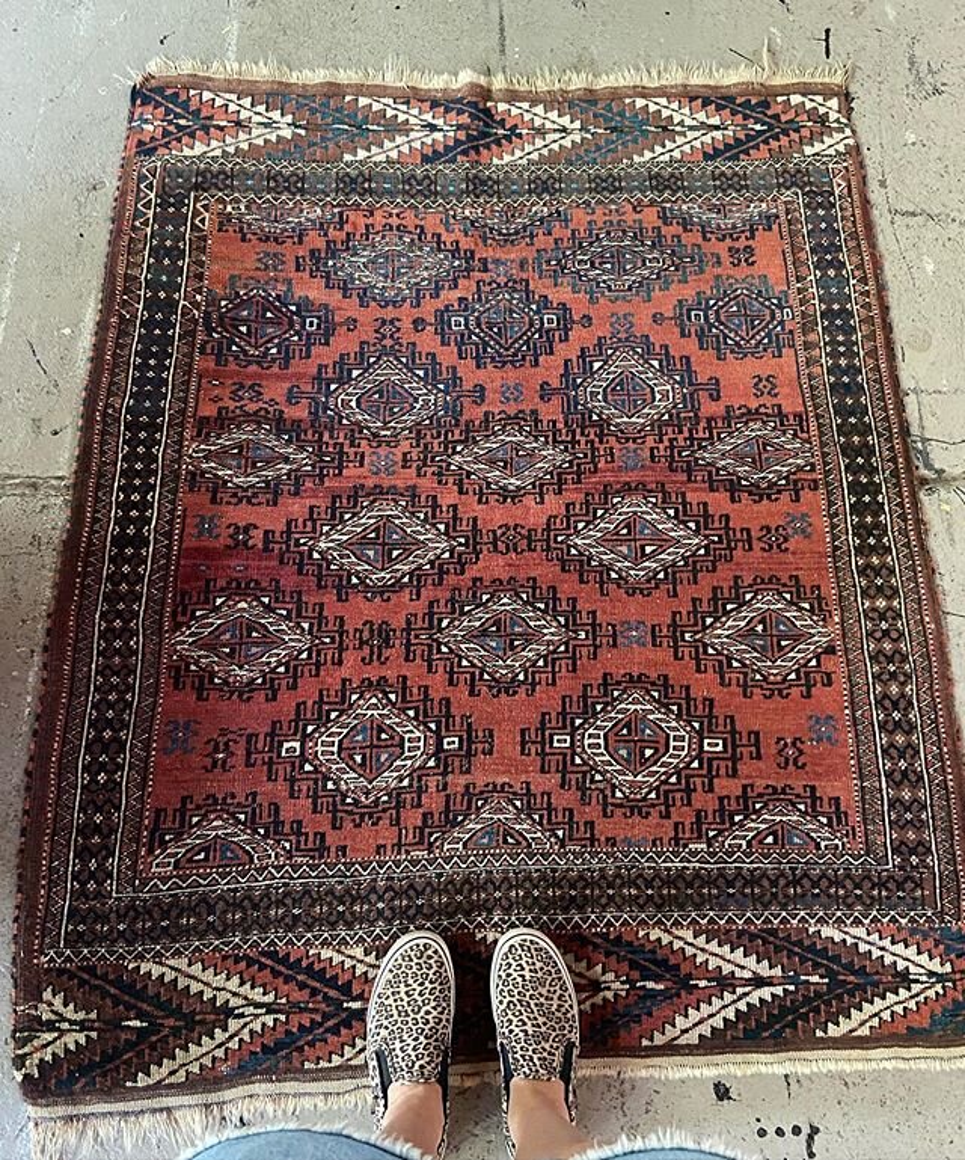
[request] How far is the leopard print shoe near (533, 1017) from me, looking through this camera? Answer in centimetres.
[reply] 142.8 cm
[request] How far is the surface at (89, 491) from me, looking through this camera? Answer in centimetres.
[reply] 161.0 cm
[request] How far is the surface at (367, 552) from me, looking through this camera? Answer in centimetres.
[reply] 159.3 cm
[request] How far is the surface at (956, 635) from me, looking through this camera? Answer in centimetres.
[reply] 158.1 cm
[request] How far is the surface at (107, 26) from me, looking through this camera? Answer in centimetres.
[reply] 187.0 cm
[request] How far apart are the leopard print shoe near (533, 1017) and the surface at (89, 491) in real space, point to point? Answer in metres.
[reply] 0.802 m
